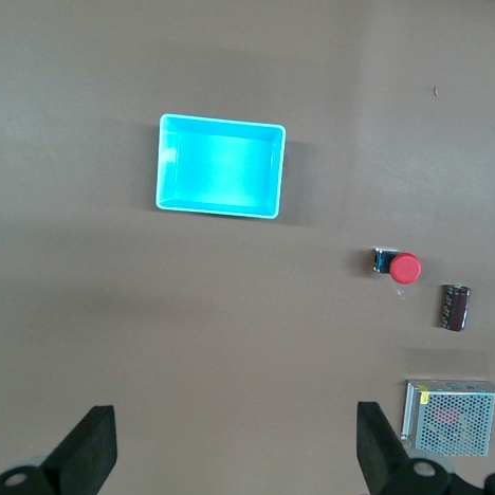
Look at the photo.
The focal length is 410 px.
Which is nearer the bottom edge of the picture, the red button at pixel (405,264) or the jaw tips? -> The jaw tips are nearer the bottom of the picture than the red button at pixel (405,264).
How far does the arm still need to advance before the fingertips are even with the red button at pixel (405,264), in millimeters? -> Roughly 347 millimeters ahead of the tips.
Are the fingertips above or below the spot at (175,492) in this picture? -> In the picture, the fingertips are above the spot at (175,492).
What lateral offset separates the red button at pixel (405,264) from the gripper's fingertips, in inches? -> Best guess: 7.3 inches to the right.
